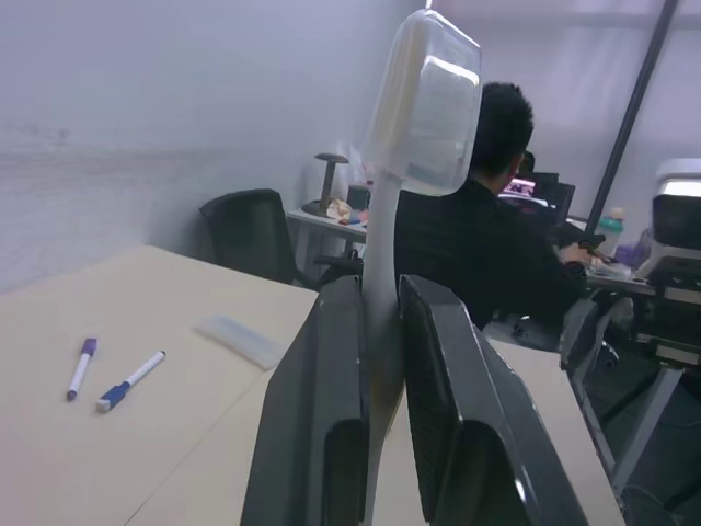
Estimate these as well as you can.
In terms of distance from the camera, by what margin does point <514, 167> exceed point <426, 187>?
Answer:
0.849m
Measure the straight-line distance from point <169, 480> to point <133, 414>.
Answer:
0.098m
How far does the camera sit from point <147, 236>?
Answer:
0.920m
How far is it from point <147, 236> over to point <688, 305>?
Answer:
0.933m
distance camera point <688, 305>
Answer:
0.209m
